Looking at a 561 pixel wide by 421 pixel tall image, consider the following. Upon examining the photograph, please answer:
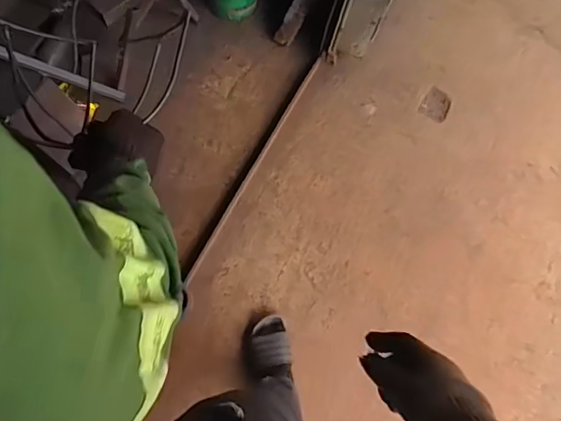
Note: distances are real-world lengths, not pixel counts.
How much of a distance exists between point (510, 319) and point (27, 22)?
1583 mm

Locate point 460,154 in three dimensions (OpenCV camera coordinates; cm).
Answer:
(57.4, -18.6, 154.3)

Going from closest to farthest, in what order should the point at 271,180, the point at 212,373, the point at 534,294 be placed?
the point at 212,373, the point at 271,180, the point at 534,294

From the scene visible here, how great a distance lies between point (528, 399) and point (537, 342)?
0.163m

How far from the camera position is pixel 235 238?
1.312 metres

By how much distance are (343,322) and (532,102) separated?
3.210 feet

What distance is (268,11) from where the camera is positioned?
4.740ft

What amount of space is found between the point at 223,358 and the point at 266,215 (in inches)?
15.90

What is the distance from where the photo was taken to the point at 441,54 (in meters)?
1.588

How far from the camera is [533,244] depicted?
1.584 metres

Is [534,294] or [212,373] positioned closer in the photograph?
[212,373]

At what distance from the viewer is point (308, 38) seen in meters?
1.432

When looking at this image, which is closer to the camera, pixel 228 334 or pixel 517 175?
pixel 228 334

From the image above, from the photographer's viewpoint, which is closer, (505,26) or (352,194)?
(352,194)

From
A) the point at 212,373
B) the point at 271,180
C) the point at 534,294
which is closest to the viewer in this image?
the point at 212,373

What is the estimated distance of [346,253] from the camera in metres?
1.387

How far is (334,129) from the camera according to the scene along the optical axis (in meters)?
1.452

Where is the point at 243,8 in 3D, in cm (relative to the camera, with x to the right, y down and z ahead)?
(-12.4, -67.0, 144.2)

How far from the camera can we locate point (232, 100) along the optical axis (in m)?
1.412

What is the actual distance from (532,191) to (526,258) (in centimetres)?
21.7

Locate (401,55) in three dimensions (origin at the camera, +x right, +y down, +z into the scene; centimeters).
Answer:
(41.5, -54.2, 159.2)

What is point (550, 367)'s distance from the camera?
1499mm

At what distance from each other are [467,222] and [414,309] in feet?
1.141
